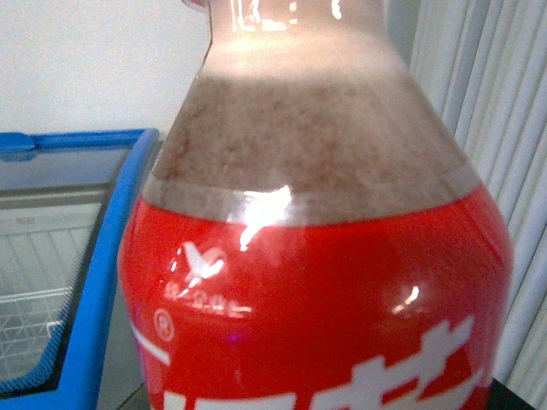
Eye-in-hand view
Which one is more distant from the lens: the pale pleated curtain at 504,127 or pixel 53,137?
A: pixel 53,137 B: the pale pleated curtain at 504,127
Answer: A
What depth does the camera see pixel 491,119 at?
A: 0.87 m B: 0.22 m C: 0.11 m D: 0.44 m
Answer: D
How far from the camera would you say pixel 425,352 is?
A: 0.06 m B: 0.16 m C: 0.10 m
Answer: C
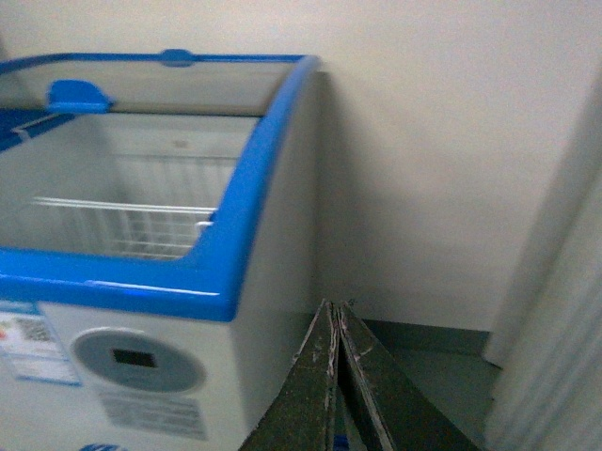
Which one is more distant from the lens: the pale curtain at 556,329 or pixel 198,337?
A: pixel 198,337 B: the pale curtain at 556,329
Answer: B
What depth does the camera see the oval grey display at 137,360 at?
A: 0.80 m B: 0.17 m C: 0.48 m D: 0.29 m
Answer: D
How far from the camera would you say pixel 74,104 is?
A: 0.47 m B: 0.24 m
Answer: A
